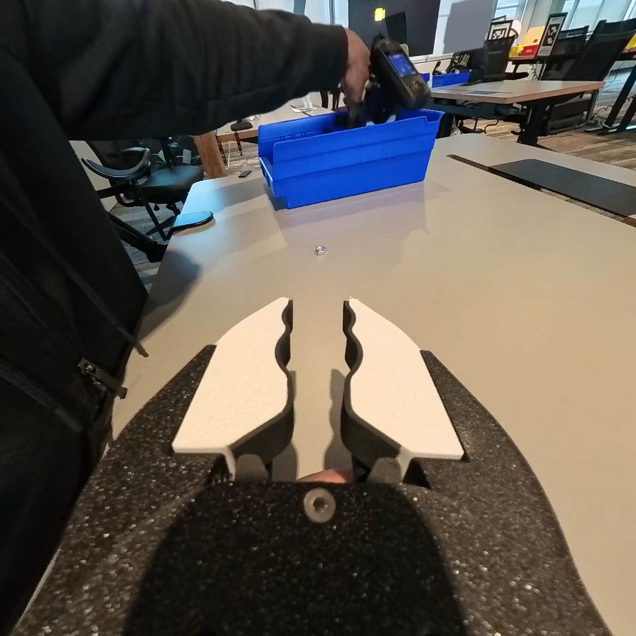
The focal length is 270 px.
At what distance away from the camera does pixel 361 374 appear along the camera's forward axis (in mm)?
81

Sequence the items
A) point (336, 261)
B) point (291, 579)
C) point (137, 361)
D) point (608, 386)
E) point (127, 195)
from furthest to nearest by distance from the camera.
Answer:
point (127, 195), point (336, 261), point (137, 361), point (608, 386), point (291, 579)

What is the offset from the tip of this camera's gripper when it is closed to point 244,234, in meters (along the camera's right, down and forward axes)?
(-0.114, -0.120, 0.274)

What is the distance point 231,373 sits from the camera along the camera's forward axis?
0.081m

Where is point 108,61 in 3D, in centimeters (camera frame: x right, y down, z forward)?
(-21.0, -25.7, 26.7)

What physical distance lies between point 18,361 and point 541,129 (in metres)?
3.273

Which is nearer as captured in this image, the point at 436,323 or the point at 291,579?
the point at 291,579

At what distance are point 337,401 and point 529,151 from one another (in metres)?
0.707

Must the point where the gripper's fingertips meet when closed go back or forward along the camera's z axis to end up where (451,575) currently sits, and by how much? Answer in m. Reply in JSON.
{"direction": "back", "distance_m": 0.102}

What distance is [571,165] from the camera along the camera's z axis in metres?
0.484

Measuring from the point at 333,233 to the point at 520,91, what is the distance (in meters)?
2.511

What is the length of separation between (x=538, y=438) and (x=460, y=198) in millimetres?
389

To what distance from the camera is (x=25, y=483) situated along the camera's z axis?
14.5 centimetres

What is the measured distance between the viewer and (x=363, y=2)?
433.6cm

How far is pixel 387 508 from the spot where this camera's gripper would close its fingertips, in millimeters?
106

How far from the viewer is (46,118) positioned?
21.5 cm

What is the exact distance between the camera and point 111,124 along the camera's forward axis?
0.309 meters

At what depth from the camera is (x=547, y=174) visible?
18.24 inches

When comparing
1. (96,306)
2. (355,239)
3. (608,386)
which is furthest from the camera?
(355,239)

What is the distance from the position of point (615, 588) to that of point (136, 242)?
635 millimetres

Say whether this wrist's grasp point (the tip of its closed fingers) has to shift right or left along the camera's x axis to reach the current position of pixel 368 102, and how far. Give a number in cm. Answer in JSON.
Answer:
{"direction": "right", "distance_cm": 8.7}

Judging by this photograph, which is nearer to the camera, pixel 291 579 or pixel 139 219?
pixel 291 579

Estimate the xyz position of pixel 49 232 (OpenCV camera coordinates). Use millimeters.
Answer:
(-200, -64, 198)

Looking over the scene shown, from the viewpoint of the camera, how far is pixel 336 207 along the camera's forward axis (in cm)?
45.6

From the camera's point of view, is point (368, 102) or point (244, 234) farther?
point (368, 102)

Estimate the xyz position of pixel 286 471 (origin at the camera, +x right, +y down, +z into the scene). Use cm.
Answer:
(-1.9, 9.5, 16.4)

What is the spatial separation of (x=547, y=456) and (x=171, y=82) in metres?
0.500
